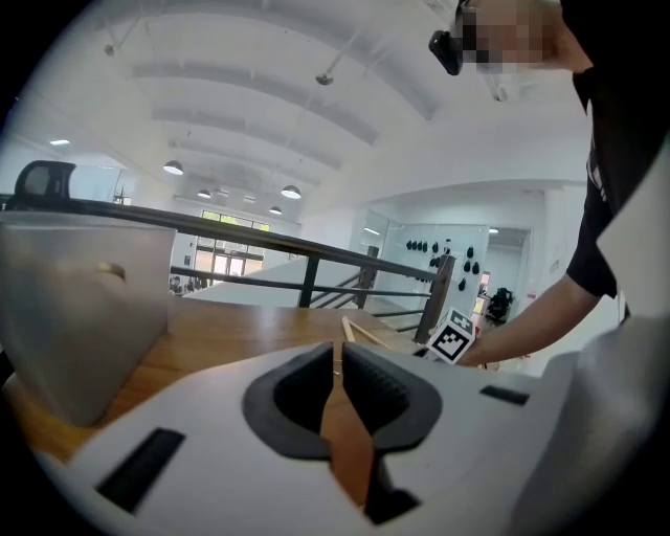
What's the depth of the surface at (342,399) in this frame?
0.8 feet or so.
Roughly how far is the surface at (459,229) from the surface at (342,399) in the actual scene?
It comes to 14.1 feet.
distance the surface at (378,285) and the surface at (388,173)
~11.2 feet
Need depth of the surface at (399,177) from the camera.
Looks like 7.8 feet.
